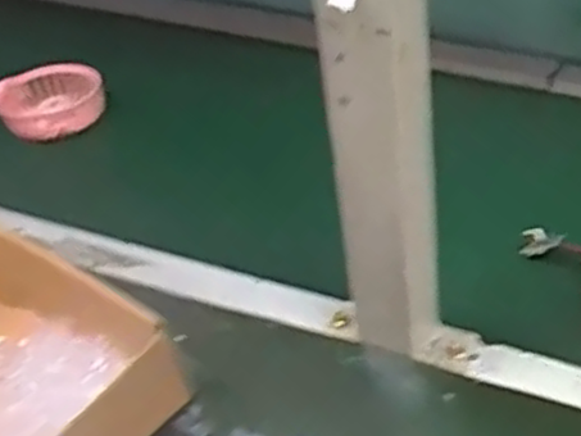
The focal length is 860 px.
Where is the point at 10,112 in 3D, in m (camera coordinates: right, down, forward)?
(-0.242, -0.092, 0.844)

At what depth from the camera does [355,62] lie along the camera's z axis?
1.450 feet

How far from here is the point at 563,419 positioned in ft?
1.59

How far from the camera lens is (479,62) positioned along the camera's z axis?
2.567 ft

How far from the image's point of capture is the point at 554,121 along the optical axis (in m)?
0.78

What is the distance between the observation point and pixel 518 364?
1.746 ft

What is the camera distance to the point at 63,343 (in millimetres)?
572

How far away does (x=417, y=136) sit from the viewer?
0.48m

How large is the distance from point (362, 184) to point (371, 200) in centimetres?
1.2

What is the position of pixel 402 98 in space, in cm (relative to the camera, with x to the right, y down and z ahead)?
(6.2, -6.4, 46.4)

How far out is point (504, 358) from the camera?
54.0 centimetres

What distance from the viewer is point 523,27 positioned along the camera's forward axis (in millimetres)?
1180

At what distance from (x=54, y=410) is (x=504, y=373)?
269mm

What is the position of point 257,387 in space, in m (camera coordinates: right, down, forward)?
(-0.017, 0.106, 0.543)
